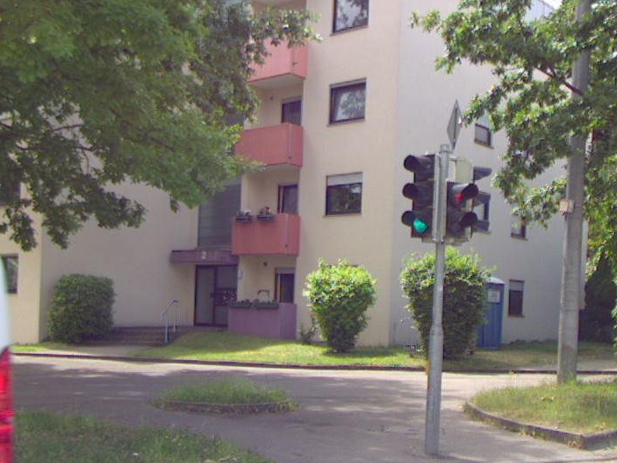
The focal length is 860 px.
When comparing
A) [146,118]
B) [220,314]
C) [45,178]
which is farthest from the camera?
[220,314]

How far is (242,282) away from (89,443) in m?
25.6

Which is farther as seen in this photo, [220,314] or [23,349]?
[220,314]

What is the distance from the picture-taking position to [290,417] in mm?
11600

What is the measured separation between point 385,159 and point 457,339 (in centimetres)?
609

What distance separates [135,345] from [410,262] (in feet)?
62.2

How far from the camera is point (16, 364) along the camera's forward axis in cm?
329

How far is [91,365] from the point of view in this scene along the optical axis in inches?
135

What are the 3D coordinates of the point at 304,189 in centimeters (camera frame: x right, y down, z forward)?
(-18, -125, 2763)

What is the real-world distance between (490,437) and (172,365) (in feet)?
24.9

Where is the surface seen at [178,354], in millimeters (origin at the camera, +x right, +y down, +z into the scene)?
(-566, 509, 3694)

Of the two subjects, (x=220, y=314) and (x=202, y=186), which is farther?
(x=220, y=314)

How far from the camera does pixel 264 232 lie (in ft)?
89.9

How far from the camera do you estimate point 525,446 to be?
32.3 ft

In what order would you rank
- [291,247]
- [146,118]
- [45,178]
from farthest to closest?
[291,247] > [45,178] > [146,118]

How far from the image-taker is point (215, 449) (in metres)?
8.59

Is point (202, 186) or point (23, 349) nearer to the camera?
point (23, 349)

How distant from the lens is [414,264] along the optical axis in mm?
22173

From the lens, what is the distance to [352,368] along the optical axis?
1955 centimetres

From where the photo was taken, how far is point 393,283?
2557cm

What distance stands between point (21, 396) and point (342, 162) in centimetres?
2366

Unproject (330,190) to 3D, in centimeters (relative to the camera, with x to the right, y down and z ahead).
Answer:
(70, -126, 2862)

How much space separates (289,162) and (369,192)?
371 centimetres
